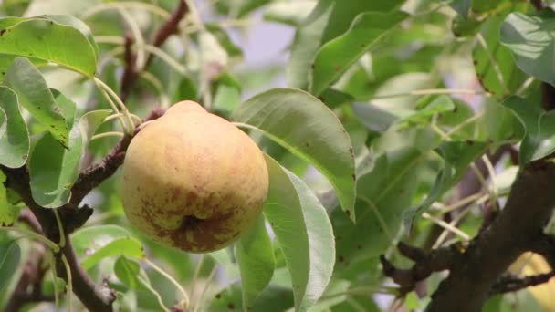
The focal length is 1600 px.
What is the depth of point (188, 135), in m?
0.693
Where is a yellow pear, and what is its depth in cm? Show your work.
Pixel: (193, 180)
Endpoints: (134, 138), (253, 222)
Span in the image = √((253 - 134)² + (222 - 138)²) = 146 px
Real span ≈ 6.3 cm
Depth = focal length · real span / span in the image = 1600 · 6.3 / 146 = 69.0 cm
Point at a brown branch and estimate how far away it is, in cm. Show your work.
Pixel: (105, 165)
Endpoints: (70, 202), (161, 109)
Span in the image = √((161 - 70)² + (202 - 109)²) = 130 px
Real span ≈ 6.1 cm
Depth = focal length · real span / span in the image = 1600 · 6.1 / 130 = 75.1 cm
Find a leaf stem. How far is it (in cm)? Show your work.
Pixel: (361, 291)
Endpoints: (319, 298), (396, 288)
Span in the image = √((396 - 319)² + (298 - 288)²) = 78 px
Real span ≈ 4.2 cm
Depth = focal length · real span / span in the image = 1600 · 4.2 / 78 = 86.2 cm
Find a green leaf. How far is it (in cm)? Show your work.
Pixel: (305, 134)
Endpoints: (258, 94), (354, 178)
Span in the image = √((354 - 258)² + (178 - 94)²) = 128 px
Real span ≈ 6.0 cm
Depth = focal length · real span / span in the image = 1600 · 6.0 / 128 = 75.0 cm
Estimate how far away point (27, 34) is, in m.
0.734
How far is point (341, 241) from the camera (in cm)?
89.2
